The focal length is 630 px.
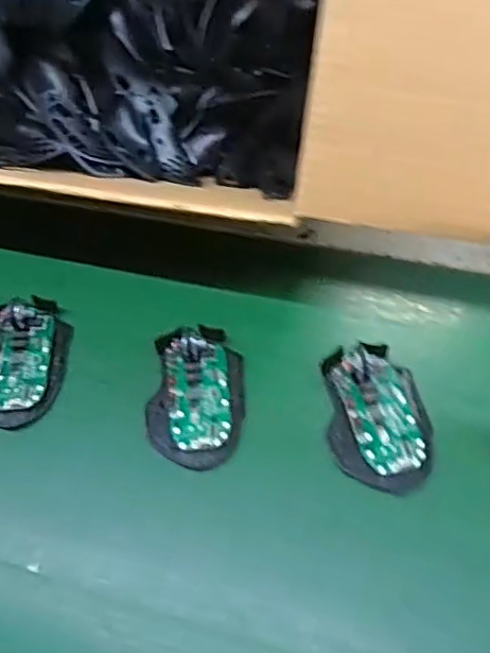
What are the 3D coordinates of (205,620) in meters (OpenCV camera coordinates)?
(-0.025, 0.187, 0.403)

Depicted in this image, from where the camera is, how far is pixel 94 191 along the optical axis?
494mm

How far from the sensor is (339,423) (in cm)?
46.8

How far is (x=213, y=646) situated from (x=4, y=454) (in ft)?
0.683

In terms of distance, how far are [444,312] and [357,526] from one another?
0.645ft

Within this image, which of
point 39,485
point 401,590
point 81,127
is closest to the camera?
point 401,590

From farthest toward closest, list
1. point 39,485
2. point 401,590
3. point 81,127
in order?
point 81,127, point 39,485, point 401,590

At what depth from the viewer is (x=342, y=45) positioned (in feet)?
1.321

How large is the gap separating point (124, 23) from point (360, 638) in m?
0.496

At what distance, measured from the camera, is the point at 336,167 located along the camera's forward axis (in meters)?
0.432

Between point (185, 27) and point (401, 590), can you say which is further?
point (185, 27)

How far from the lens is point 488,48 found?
0.404m

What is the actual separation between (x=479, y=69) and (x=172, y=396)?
1.028 ft

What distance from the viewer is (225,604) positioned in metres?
0.407

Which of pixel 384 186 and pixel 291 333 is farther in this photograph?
pixel 291 333

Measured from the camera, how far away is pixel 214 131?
0.552 m

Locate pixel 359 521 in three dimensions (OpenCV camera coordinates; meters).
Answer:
(0.078, 0.133, 0.430)

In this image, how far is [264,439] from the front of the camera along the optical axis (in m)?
0.468

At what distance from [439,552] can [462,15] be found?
0.347m

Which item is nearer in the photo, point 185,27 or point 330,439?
point 330,439

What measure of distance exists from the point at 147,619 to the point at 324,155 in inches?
12.75

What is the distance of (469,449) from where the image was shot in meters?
0.449

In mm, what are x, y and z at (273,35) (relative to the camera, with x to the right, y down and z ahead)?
(23, -233, 509)
